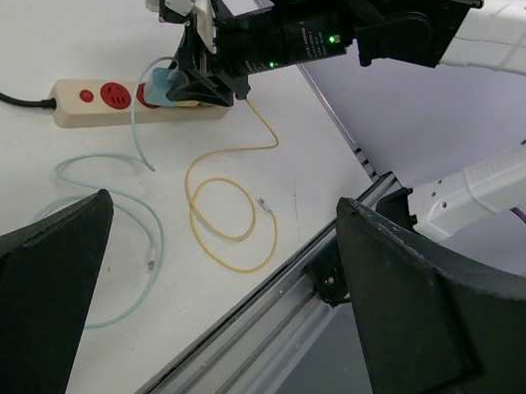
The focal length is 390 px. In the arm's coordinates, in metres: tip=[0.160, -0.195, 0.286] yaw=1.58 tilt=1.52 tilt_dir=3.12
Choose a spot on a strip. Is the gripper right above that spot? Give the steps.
Strip: pixel (81, 105)
Where the gripper would land: (40, 330)
Offset right in the image ~ -0.032 m (measured in the arm's xy plane; from this camera angle, the point appears right of the landing spot)
Offset up in the image ~ 0.220 m
Image right, in the arm's axes = (cos(yaw), sin(yaw)) = (cos(1.58), sin(1.58)) = (-0.009, 1.000)
Image up, in the arm's axes = (-sin(yaw), cos(yaw)) = (-1.000, -0.009)
Move = offset right * image right + offset up * image up = -0.032 * (-0.009, 1.000) + 0.220 * (-1.000, -0.009) = (-0.220, -0.034) m
New position = tip + move = (0.160, -0.195) + (-0.220, -0.034) = (-0.060, -0.229) m
Length of the move = sqrt((-0.220)**2 + (-0.034)**2) = 0.223 m
Lined up (within 0.02 m)? 0.223 >= 0.02, so no
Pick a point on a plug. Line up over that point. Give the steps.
Plug: pixel (158, 94)
Where the gripper would land: (40, 330)
Offset right in the image ~ 0.039 m
Offset up in the image ~ 0.253 m
Image right, in the arm's axes = (cos(yaw), sin(yaw)) = (cos(1.58), sin(1.58)) = (-0.009, 1.000)
Image up, in the arm's axes = (-sin(yaw), cos(yaw)) = (-1.000, -0.009)
Move = offset right * image right + offset up * image up = 0.039 * (-0.009, 1.000) + 0.253 * (-1.000, -0.009) = (-0.253, 0.037) m
New position = tip + move = (0.160, -0.195) + (-0.253, 0.037) = (-0.093, -0.158) m
Length of the move = sqrt((-0.253)**2 + 0.037**2) = 0.256 m
Lined up before moving (within 0.02 m)? 0.256 >= 0.02, so no
